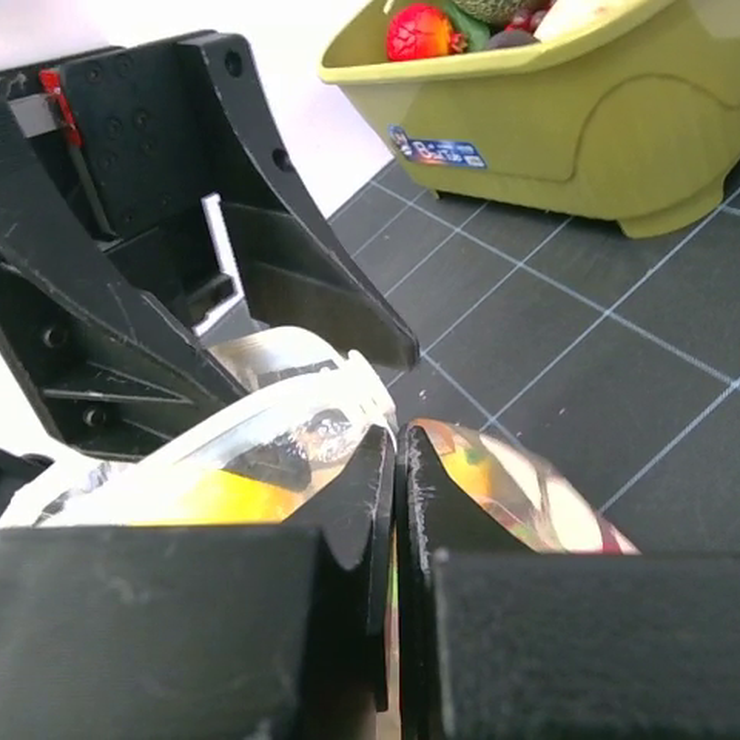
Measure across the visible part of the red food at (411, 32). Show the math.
Physical size ≈ 6.2 cm
Endpoints: (388, 35), (452, 28)
Size in the image = √((452 − 388)² + (35 − 28)²) = 64 px
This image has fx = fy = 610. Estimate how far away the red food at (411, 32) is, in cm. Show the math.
Depth = focal length × physical size ÷ size in the image = 610 × 6.2 ÷ 64 = 59.1 cm
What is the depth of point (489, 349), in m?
0.455
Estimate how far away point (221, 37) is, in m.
0.187
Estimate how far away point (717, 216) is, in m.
0.410
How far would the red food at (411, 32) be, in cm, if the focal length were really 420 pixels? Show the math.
Depth = focal length × physical size ÷ size in the image = 420 × 6.2 ÷ 64 = 40.7 cm
